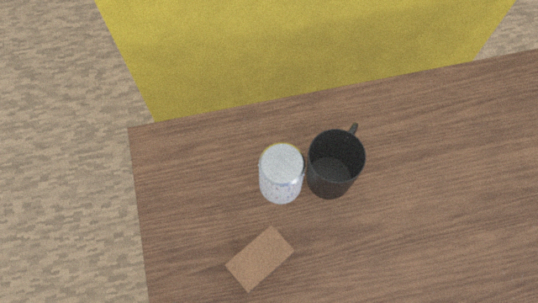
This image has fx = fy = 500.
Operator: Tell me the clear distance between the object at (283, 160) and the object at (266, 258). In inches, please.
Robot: 1.8 inches
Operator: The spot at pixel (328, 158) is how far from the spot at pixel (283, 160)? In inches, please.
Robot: 5.6 inches
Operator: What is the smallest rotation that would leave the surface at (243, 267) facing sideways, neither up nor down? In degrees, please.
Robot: 90°
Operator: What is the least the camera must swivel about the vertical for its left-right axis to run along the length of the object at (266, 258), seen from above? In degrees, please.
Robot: 41°
